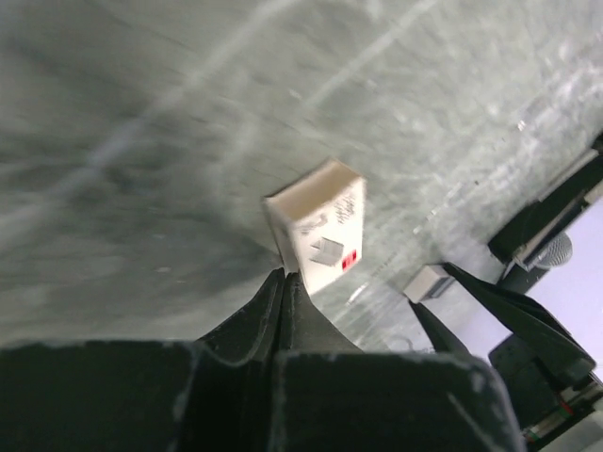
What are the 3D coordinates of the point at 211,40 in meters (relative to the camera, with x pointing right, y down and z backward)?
(-0.019, -0.041, -0.079)

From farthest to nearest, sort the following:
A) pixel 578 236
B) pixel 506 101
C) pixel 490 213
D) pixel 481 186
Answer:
pixel 578 236
pixel 490 213
pixel 481 186
pixel 506 101

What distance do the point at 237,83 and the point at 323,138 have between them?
0.04 meters

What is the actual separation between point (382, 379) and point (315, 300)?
0.18 metres

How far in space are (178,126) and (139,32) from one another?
0.02m

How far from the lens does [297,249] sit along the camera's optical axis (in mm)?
127

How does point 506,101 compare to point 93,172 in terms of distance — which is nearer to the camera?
point 93,172

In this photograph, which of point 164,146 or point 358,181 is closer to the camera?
point 164,146

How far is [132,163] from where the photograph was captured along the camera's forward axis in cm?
8.8

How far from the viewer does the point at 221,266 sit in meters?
0.14

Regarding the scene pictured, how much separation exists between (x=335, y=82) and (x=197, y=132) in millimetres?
43

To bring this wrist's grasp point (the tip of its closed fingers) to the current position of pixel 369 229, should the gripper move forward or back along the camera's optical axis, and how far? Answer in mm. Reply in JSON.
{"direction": "forward", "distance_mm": 38}

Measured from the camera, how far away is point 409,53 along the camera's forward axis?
0.385ft

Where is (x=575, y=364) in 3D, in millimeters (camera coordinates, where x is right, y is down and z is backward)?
(156, 78, -207)

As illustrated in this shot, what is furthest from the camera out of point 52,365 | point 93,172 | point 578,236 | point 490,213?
point 578,236

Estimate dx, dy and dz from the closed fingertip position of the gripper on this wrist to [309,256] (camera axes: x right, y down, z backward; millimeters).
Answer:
(9, -7, 16)

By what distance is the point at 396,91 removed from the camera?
12.7 cm

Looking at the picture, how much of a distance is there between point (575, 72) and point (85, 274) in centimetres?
25.8

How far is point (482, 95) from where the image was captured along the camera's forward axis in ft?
0.53

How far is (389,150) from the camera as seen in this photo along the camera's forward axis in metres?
0.15

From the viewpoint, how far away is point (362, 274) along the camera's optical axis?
224 millimetres

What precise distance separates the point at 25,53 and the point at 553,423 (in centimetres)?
28.7

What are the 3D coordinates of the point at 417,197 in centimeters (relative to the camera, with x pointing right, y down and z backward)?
(6.2, -1.6, -19.5)

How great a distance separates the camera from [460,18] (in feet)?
0.39

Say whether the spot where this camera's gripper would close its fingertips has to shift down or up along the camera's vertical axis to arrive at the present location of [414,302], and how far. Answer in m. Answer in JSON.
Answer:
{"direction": "down", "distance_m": 0.045}

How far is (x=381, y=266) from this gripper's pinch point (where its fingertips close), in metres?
0.10

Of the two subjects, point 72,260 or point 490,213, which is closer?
point 72,260
